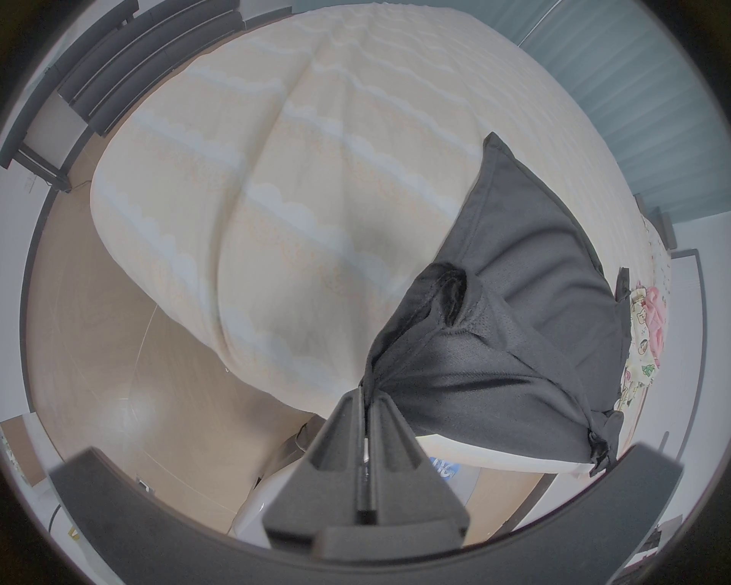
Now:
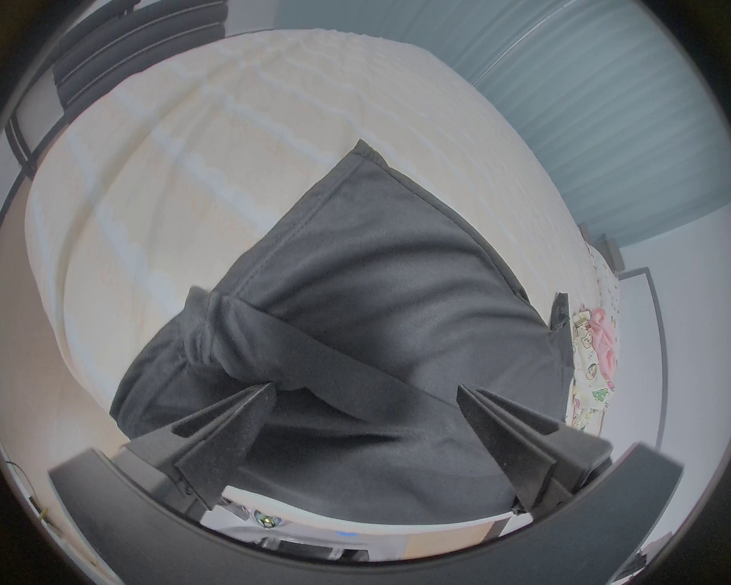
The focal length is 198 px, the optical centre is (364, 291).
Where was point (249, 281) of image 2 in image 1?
[453, 260]
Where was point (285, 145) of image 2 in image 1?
[436, 134]
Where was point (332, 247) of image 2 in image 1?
[499, 232]
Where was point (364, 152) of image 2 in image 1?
[498, 145]
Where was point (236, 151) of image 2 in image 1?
[398, 137]
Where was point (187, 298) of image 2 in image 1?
[405, 276]
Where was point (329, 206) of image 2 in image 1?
[489, 196]
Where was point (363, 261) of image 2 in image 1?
[516, 243]
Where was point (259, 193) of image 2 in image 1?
[436, 181]
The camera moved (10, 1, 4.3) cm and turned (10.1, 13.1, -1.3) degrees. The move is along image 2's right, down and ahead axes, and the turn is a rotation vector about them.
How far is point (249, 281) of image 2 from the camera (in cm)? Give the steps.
In image 1: (453, 260)
Lens distortion: too large to triangulate
Depth ~ 10.6 cm
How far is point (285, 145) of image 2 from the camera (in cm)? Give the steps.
In image 1: (436, 134)
Lens distortion: too large to triangulate
Depth ~ 13.9 cm
